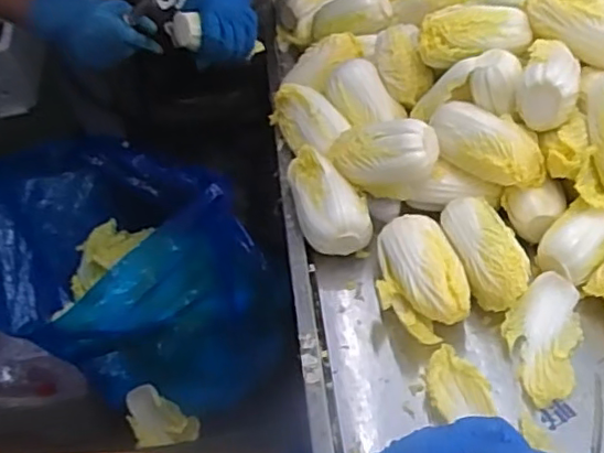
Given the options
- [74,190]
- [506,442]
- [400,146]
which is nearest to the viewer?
[506,442]

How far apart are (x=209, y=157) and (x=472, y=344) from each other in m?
0.651

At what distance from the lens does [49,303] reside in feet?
3.188

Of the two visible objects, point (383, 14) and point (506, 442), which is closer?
point (506, 442)

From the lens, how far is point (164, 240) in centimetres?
86.0

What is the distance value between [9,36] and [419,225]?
2241 mm

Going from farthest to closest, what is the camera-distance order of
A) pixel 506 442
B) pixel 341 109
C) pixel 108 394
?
1. pixel 108 394
2. pixel 341 109
3. pixel 506 442

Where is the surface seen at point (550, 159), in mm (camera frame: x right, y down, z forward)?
(287, -78, 712)

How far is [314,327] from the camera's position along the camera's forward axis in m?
0.692

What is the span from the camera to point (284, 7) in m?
1.124

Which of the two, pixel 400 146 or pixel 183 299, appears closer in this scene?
pixel 400 146

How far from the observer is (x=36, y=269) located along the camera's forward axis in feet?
3.197

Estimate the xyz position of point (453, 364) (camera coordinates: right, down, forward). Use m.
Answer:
(0.155, 0.141, 0.631)

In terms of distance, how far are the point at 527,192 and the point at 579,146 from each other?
7.7 centimetres

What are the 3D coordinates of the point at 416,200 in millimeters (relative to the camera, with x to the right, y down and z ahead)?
(141, -32, 777)

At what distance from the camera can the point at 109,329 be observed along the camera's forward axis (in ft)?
2.916

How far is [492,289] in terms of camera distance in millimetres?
654

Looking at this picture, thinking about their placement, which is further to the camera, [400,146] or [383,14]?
[383,14]

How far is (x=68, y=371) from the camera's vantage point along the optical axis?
1.330m

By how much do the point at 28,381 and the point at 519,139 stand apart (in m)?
1.078

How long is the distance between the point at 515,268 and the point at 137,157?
2.039 feet

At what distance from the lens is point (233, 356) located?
99.4 cm

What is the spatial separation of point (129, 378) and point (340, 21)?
1.987 feet
